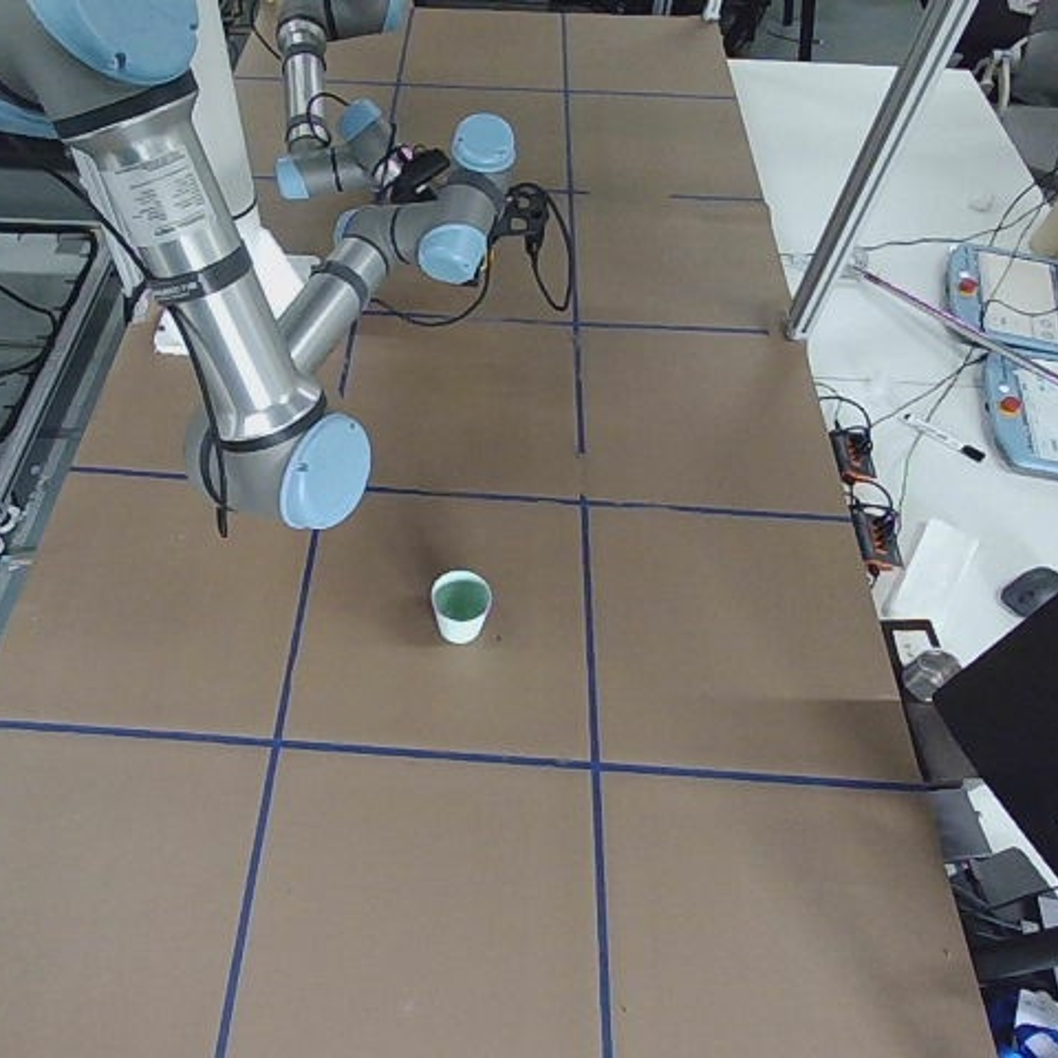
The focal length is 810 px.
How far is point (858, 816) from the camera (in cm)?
97.2
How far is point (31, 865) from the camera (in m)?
0.942
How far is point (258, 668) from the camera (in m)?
1.082
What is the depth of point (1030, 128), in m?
2.604
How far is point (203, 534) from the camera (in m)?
1.200
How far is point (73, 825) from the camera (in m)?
0.967
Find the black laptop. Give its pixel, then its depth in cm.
(1048, 721), 83.0 cm
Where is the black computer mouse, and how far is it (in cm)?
(1032, 587), 122.2 cm
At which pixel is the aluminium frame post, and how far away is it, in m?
(940, 38), 1.016 m
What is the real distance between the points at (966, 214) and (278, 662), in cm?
181.6
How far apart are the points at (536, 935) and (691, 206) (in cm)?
140.3
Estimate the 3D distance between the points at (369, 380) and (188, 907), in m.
0.835
